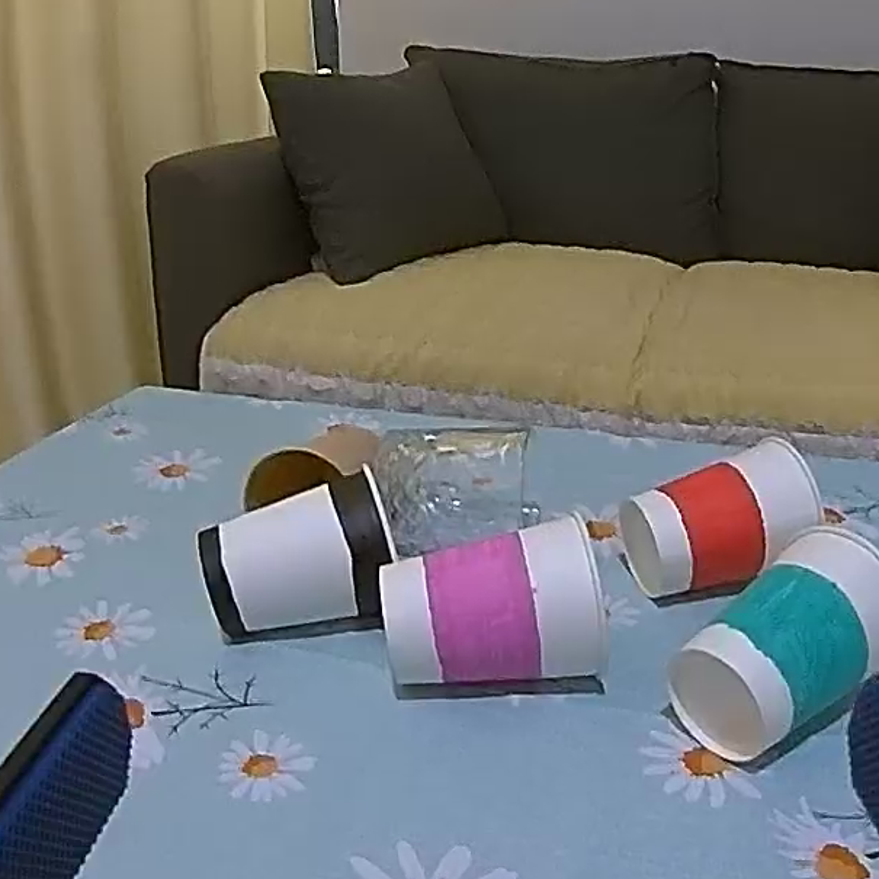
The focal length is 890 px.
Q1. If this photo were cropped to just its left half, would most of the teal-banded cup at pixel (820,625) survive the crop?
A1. No

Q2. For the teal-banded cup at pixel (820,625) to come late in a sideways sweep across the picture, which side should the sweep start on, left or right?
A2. Left

